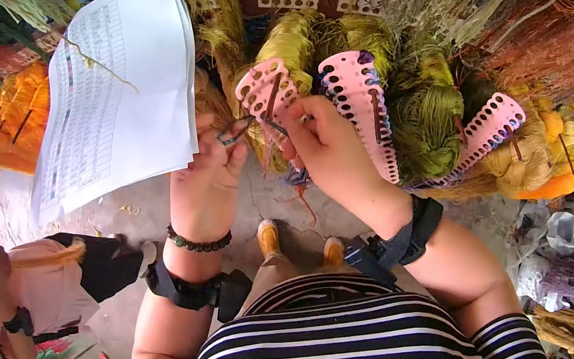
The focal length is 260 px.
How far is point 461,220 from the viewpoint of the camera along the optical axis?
4.424ft

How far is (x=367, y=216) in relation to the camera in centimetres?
25.2

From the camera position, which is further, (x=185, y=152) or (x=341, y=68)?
(x=341, y=68)

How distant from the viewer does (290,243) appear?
4.232 feet

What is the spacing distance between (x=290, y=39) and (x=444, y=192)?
1.747 feet

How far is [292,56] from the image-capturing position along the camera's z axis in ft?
0.838

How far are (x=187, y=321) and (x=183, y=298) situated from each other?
3.9 centimetres

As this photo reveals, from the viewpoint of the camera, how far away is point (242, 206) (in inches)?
50.12

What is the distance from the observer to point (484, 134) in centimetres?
31.9

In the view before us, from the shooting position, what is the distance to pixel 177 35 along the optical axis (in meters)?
0.261

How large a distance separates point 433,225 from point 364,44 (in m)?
0.222

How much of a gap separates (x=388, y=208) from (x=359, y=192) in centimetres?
3.3

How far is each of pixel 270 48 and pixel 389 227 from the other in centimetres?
22.4

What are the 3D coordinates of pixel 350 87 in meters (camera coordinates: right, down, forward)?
(0.070, -0.103, 0.274)

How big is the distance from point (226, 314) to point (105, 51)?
366 millimetres

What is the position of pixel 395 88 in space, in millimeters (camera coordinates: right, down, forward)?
(146, -126, 321)

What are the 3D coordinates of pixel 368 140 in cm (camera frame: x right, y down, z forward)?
(11.6, -5.6, 36.2)

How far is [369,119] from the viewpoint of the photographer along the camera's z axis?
1.047 feet

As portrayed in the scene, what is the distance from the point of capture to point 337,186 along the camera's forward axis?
0.252 metres

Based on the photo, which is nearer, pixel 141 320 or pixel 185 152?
pixel 185 152
